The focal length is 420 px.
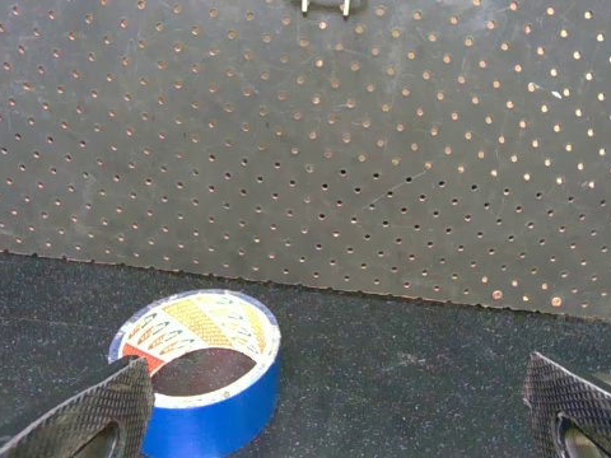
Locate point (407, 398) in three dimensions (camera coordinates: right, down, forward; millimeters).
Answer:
(67, 111, 267)

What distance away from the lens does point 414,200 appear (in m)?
0.33

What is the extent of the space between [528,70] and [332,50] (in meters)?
0.14

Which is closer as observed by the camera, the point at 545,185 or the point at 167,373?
the point at 167,373

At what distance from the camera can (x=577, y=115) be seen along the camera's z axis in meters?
0.29

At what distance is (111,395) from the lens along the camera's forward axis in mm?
82

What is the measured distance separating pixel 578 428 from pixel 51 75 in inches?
15.03

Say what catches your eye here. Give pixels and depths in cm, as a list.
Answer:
- tape (201, 364): 28.7 cm

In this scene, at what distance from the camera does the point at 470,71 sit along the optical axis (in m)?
0.29

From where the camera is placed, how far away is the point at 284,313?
0.33 m

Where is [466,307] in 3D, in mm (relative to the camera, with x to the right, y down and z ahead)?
(140, 68, 350)

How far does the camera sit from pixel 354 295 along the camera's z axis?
0.36 meters

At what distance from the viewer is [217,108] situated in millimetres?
320

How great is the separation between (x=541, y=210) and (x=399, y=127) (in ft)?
0.43

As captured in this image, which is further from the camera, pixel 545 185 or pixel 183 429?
pixel 545 185

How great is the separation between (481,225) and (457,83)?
4.43 inches

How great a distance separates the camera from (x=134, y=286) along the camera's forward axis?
0.36 meters
